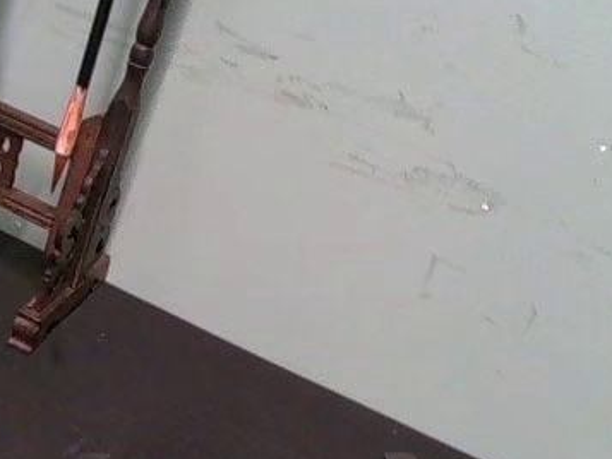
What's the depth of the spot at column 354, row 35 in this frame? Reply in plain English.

It's about 36.8 cm away.

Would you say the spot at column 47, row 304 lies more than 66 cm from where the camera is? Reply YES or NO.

NO.

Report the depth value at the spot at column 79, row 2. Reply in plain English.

38.7 cm from the camera.

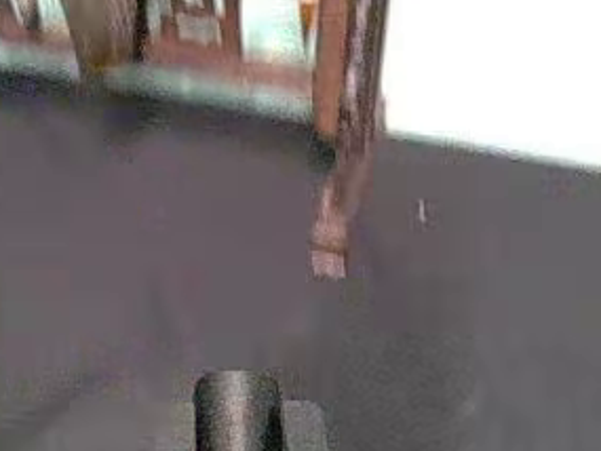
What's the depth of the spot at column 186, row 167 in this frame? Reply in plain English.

It's about 37.6 cm away.

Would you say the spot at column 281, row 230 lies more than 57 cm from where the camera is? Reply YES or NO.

NO.

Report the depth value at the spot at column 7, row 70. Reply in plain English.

43.4 cm from the camera.

